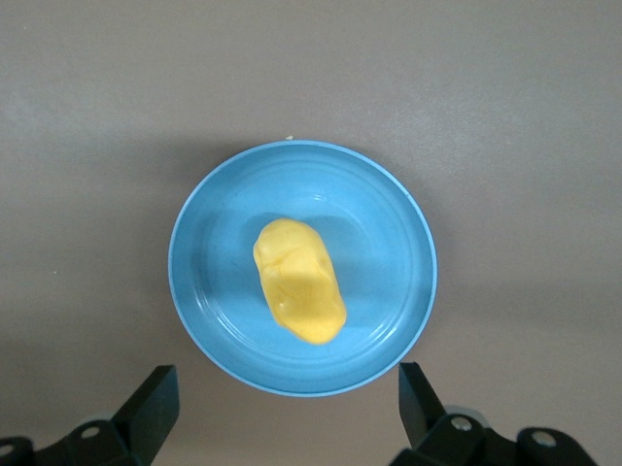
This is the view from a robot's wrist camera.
How long is the lumpy yellow potato in reality?
Answer: Around 0.089 m long.
Quick check: width of the lumpy yellow potato?
Answer: Close to 0.048 m.
Estimate the true distance between the lumpy yellow potato at <293, 259> and the smooth blue plate at <323, 184>.
Answer: My estimate is 0.066 m.
